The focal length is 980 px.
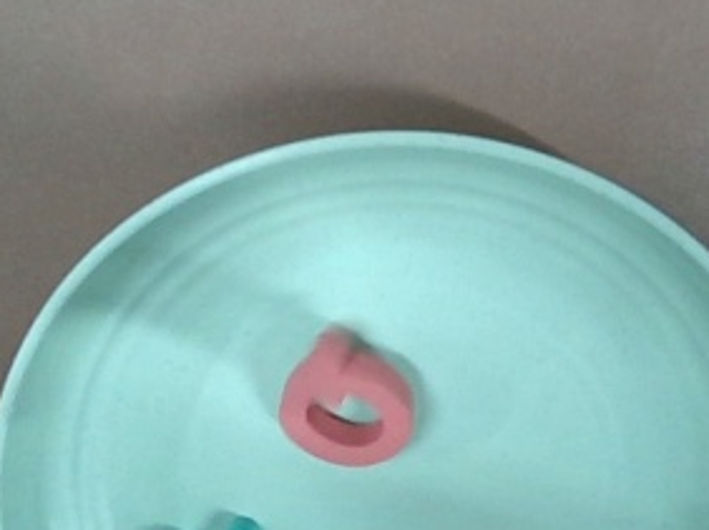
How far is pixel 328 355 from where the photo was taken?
0.240 m

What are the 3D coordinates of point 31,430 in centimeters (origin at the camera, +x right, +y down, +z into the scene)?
(-7.8, 4.0, 23.6)

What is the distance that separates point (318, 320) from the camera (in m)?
0.241

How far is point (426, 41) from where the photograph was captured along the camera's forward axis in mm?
224

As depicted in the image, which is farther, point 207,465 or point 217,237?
point 207,465

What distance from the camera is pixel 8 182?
24.0 cm

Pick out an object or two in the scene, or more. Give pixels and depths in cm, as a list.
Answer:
- pink letter (350, 400): 24.5 cm

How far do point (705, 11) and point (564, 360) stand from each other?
88 mm

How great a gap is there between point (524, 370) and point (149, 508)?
105 millimetres

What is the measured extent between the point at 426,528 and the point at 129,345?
91 millimetres

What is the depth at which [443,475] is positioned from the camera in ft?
0.824

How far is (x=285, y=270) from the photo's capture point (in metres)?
0.237

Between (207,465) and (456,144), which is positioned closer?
(456,144)

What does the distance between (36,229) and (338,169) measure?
7.9cm

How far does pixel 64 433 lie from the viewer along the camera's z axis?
0.243m

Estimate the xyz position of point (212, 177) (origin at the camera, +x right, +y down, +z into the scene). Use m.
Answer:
(-0.030, -0.018, 0.208)

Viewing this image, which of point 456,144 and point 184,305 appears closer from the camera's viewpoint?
point 456,144

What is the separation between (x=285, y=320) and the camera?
0.793 feet
